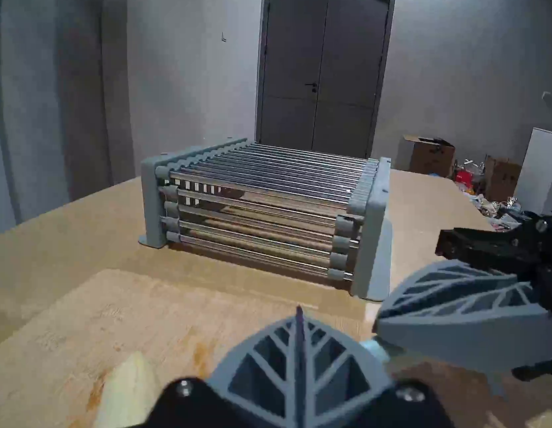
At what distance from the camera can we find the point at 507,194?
309.7cm

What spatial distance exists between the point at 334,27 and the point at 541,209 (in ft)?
10.36

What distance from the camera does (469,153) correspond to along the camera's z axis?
3760 mm

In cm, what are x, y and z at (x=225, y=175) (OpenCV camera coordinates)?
(-4.8, -3.8, 31.2)

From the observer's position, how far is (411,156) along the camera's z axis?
3.33 meters

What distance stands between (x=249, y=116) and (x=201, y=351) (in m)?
4.24

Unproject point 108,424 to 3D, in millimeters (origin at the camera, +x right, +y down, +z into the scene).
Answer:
(-67, 82, 115)

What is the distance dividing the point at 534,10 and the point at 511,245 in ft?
15.55

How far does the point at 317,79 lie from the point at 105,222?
4104 mm

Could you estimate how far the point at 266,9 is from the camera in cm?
397.8

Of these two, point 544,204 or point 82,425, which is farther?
point 544,204

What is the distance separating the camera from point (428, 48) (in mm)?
3572

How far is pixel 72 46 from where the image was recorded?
1585mm

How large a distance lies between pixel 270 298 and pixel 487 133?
4.37 m

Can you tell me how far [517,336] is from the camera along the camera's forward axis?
97 millimetres

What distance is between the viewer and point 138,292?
23.7cm

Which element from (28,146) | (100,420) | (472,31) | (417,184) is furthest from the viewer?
(472,31)

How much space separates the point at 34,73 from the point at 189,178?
65.27 inches

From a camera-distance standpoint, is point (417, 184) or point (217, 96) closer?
point (417, 184)

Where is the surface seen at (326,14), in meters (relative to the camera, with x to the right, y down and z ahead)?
(0.583, -2.437, 3.791)

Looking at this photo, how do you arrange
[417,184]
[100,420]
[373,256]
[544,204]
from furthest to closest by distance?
[544,204] → [417,184] → [373,256] → [100,420]

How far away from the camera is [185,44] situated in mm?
2267

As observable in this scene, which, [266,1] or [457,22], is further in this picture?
[266,1]
